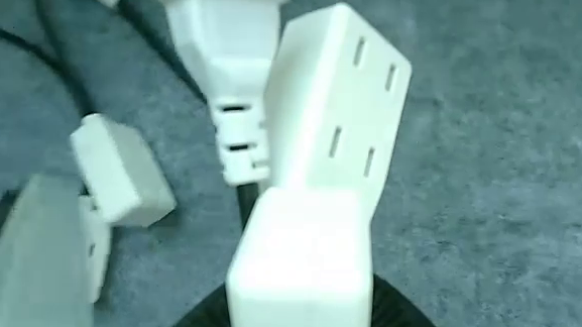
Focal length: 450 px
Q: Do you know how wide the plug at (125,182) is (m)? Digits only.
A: 0.03
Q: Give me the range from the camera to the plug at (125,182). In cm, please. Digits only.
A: 21
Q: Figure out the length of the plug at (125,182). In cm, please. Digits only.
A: 6
